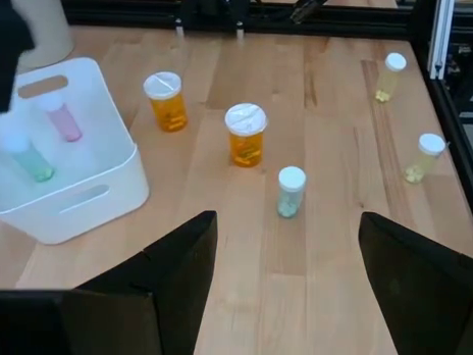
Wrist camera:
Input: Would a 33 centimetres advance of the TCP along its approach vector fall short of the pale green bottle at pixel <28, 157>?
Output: Nope.
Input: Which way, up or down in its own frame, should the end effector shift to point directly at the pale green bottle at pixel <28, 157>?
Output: In the end effector's frame, the vertical direction toward the pale green bottle at pixel <28, 157> is down.
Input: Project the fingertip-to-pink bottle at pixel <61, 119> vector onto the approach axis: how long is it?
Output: Depth-wise, along the approach, the pink bottle at pixel <61, 119> lies in front of the fingers by 29.8 centimetres.
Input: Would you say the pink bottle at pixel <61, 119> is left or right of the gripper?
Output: Horizontally, the pink bottle at pixel <61, 119> is offset from the gripper to the left.
